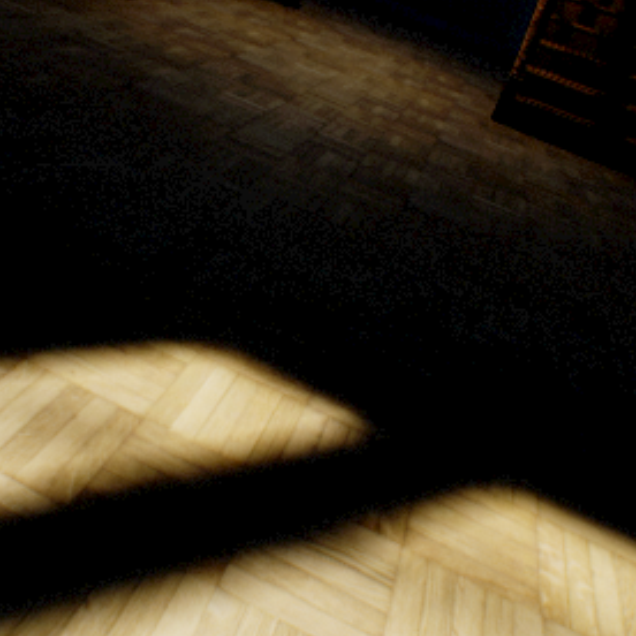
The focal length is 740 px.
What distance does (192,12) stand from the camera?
4726mm

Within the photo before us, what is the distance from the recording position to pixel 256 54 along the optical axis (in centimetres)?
429

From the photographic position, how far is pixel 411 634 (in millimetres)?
1182

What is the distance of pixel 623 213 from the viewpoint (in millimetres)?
3956

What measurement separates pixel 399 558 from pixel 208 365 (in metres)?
0.53

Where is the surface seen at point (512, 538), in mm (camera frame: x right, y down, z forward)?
(356, 395, 1449)

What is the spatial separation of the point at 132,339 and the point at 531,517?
867 mm

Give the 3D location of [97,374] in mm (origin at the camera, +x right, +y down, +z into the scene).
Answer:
(-420, 99, 1403)

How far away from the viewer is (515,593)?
1.33 metres

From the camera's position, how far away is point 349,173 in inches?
116

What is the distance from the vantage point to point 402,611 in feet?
3.97

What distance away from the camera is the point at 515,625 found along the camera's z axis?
1.27 m

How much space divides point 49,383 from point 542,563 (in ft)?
3.11

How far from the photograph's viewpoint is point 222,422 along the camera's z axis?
4.65 feet

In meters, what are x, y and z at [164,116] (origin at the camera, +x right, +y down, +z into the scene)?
(-0.60, -0.79, 2.76)
